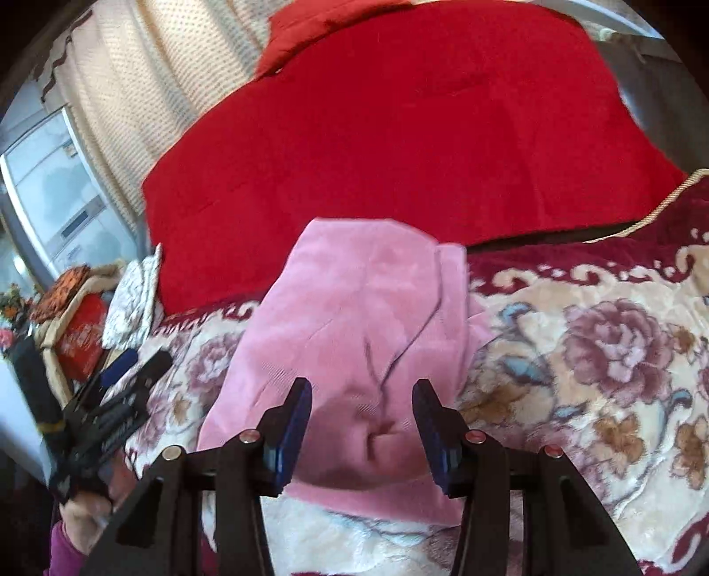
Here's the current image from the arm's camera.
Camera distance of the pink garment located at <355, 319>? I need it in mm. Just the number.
193
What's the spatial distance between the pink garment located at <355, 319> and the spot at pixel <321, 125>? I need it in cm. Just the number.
41.6
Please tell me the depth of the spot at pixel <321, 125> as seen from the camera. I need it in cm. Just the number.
41.1
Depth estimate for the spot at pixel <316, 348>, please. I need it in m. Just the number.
0.176
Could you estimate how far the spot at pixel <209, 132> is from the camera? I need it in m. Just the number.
0.512
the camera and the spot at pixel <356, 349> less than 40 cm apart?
Yes.
